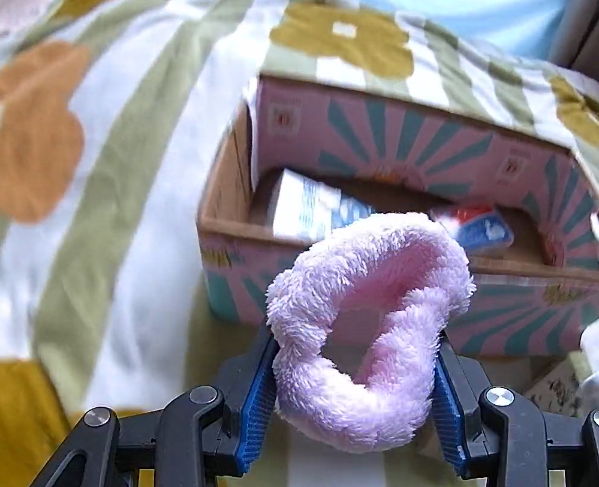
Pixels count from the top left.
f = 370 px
Can you tell how far the open pink-and-teal cardboard box near (520, 303) is from the camera? I need it in cm. Number only.
20.6
Give me the depth of point (117, 442). I need it in cm. Number only.
6.8
depth of point (476, 294)
I need it in cm. Number only.
19.8
In this picture, how far from the camera is point (495, 332)? I need it in cm. Number only.
23.9
